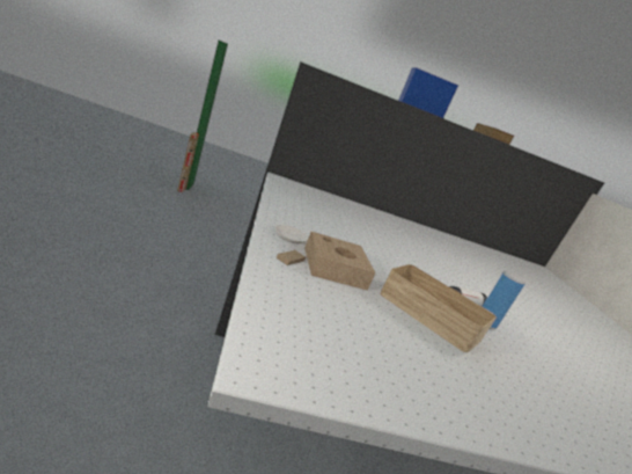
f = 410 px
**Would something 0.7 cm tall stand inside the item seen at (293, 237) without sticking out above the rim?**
yep

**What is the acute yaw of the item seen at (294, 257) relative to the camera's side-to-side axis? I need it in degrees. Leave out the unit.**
54

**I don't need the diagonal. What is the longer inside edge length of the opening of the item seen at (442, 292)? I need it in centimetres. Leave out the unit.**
21.7

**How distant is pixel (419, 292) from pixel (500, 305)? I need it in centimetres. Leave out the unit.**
22.1

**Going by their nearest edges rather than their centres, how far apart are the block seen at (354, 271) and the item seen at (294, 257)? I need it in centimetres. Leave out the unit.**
0.8

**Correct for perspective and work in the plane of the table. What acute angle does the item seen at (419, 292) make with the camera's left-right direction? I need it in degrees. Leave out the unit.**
41

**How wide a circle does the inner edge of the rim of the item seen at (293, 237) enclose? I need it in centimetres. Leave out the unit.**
8.5

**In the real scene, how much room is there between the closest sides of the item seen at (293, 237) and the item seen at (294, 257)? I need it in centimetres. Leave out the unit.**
5.1

